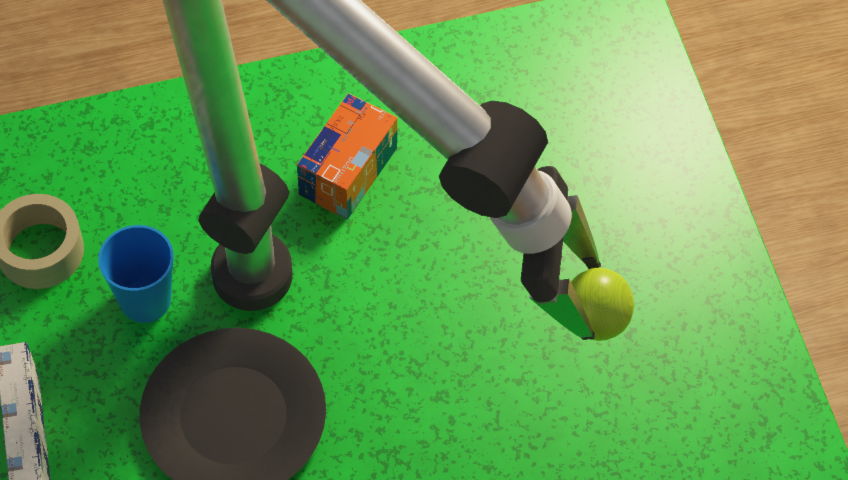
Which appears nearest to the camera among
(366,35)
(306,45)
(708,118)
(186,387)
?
(366,35)

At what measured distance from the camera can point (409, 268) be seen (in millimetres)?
2382

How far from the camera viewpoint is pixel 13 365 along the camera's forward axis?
221.0cm

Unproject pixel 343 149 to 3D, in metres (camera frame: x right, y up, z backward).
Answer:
(-0.097, 0.109, -2.378)

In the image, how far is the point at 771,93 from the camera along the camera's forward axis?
3.35 m

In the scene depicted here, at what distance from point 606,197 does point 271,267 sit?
1.405 ft

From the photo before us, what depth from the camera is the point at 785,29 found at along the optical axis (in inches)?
134.66

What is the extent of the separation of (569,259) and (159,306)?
496mm

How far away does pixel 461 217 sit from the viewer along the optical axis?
2.42 meters

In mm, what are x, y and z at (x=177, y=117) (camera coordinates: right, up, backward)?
(-310, 154, -2482)

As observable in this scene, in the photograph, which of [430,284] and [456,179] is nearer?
[456,179]

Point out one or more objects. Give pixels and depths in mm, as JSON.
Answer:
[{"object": "plate", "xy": [233, 408], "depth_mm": 2283}]

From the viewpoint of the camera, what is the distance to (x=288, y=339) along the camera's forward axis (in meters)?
2.33

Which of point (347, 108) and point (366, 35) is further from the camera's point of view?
point (347, 108)

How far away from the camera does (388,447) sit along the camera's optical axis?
7.435 ft

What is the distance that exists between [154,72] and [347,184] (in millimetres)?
1087

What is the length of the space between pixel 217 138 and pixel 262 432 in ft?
1.27

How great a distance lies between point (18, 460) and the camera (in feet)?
7.07
